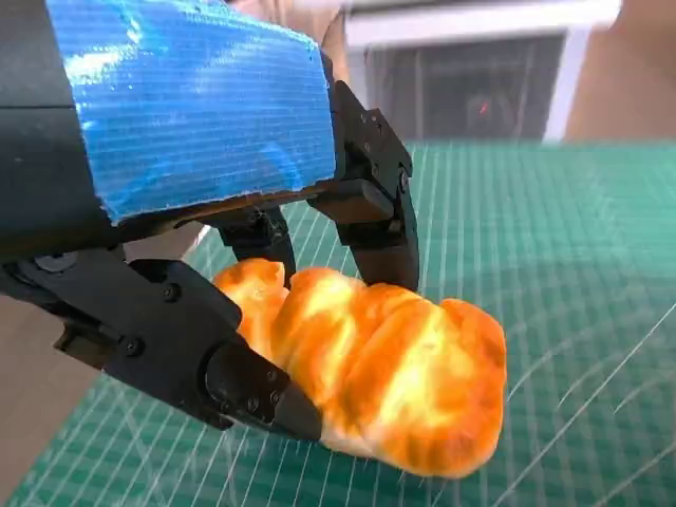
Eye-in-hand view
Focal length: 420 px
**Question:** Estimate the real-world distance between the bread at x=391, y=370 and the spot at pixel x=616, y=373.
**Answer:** about 12 cm

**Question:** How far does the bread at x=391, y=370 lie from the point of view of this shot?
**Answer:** about 12 cm

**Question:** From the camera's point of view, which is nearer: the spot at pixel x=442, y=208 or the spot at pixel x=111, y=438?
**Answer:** the spot at pixel x=111, y=438

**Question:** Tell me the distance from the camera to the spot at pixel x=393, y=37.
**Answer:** about 85 cm

